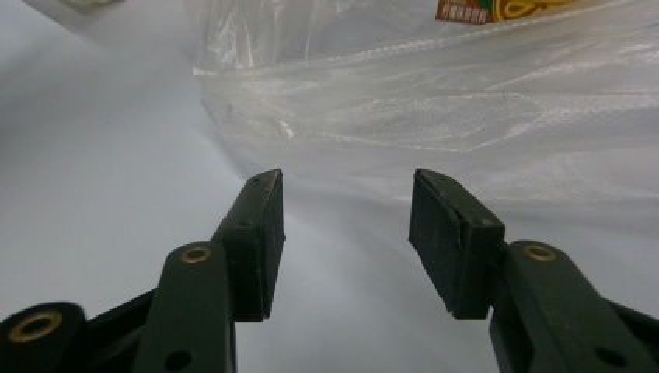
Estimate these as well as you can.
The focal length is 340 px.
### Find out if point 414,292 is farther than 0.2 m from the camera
no

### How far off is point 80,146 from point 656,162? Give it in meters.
0.304 m

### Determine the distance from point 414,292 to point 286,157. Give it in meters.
0.090 m

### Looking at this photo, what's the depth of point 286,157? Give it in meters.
0.175 m

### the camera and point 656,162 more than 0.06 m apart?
yes

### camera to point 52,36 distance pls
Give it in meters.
0.305 m

